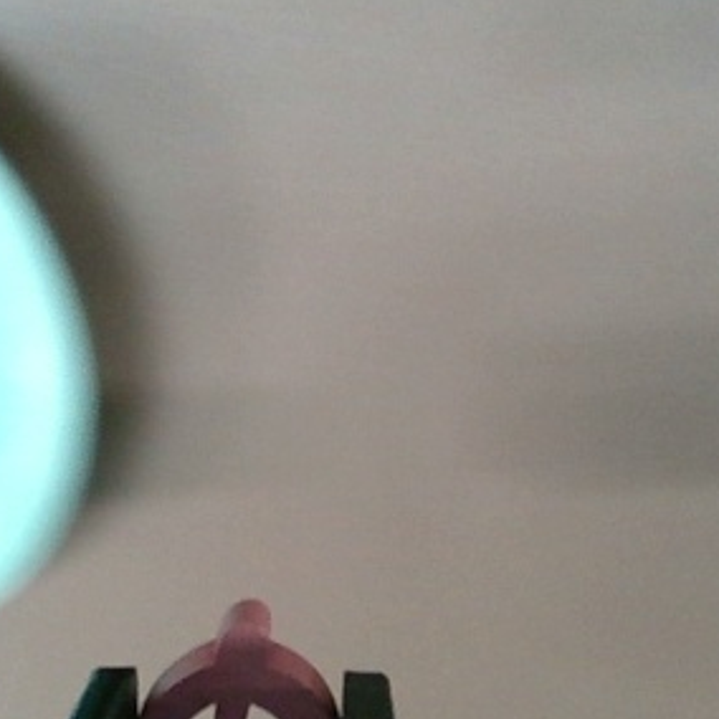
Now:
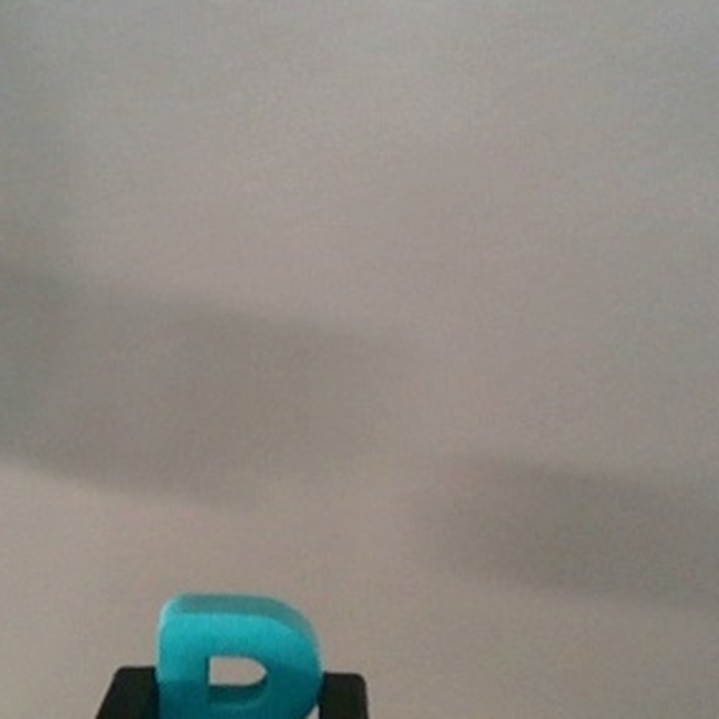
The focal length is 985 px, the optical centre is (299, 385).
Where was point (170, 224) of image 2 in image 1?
[331, 197]
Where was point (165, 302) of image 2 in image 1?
[339, 266]
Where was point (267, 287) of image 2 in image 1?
[422, 228]
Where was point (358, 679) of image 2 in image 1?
on the gripper
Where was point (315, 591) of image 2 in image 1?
[520, 494]
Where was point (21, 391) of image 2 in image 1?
[231, 379]
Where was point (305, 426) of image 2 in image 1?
[479, 343]
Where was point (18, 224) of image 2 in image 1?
[205, 232]
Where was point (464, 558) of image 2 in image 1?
[645, 426]
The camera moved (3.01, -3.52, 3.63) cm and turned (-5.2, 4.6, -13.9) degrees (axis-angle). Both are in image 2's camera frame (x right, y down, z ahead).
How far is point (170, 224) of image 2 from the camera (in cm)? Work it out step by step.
Match in image 1: (331, 197)
Lens distortion: small
Without the rotation = (331, 197) rotated by (5.2, -4.6, 13.9) degrees = (309, 108)
Disparity in x = 309 − 170 = 139 px
Pixels from centre = 309 − 299 = 10 px
Depth = (focal length × move right − pixels from centre × move ahead) ÷ disparity = (985 × 3.01 − 10 × 3.63) ÷ 139 = (2964.85 − 36.3) ÷ 139 = 2928.55 ÷ 139 = 21.1 cm
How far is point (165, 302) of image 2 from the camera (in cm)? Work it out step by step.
Match in image 1: (339, 266)
Lens distortion: small
Without the rotation = (339, 266) rotated by (5.2, -4.6, 13.9) degrees = (299, 179)
Disparity in x = 299 − 165 = 134 px
Pixels from centre = 299 − 299 = 0 px
Depth = (focal length × move right − pixels from centre × move ahead) ÷ disparity = (985 × 3.01 − 0 × 3.63) ÷ 134 = (2964.85 − 0) ÷ 134 = 2964.85 ÷ 134 = 22.1 cm
